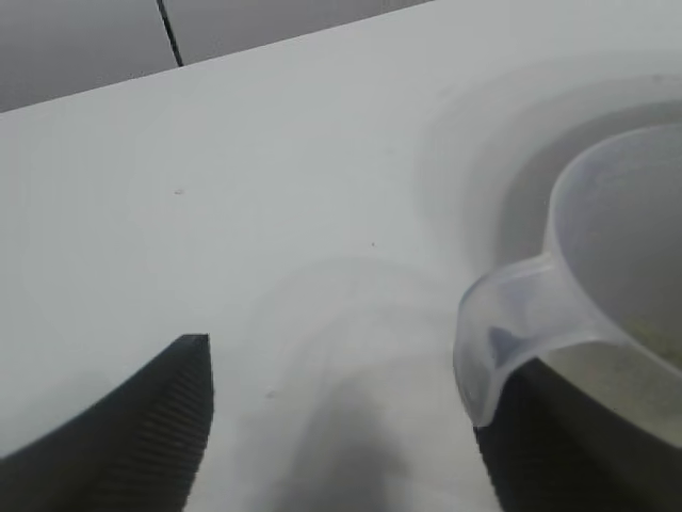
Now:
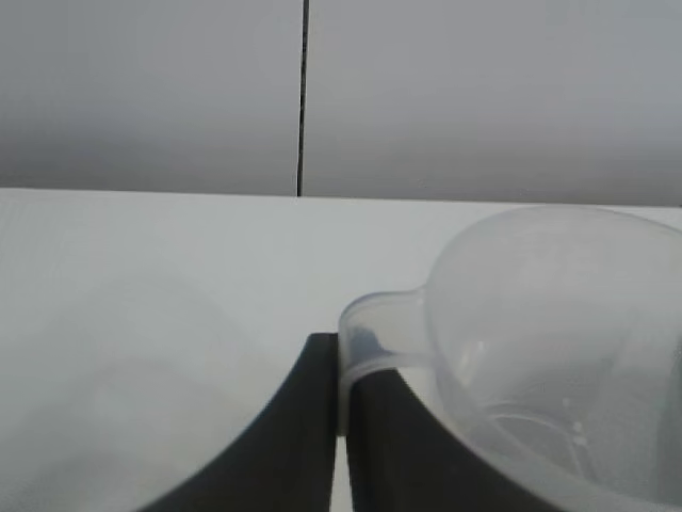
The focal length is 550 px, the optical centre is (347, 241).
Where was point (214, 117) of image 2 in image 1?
[41, 19]
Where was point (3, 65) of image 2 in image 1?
out of view
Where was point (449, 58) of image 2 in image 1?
out of view
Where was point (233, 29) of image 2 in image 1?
out of view
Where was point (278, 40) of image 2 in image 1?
out of view
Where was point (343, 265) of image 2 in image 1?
[267, 126]
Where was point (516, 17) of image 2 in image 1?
out of view
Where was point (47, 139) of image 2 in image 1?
out of view
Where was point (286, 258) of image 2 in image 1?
[191, 141]
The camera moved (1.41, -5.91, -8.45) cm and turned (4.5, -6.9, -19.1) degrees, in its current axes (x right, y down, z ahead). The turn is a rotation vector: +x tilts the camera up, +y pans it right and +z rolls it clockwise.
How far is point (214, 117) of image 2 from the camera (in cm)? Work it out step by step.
Same point in image 1: (41, 19)
Lens distortion: small
Without the rotation = (41, 19) rotated by (-4.5, 6.9, 19.1) degrees = (203, 7)
Disparity in y = 7 − 117 = -110 px
Pixels from centre = 7 − 241 = -234 px
Depth = (focal length × move down − pixels from centre × move ahead) / disparity = (550 × (-5.91) − (-234) × (-8.45)) / (-110) = (-3250.5 − 1977.3) / (-110) = -5227.8 / (-110) = 47.5 cm
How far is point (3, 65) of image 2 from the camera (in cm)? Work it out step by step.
Same point in image 1: out of view, so can't triangulate
Depth ≈ 43.7 cm
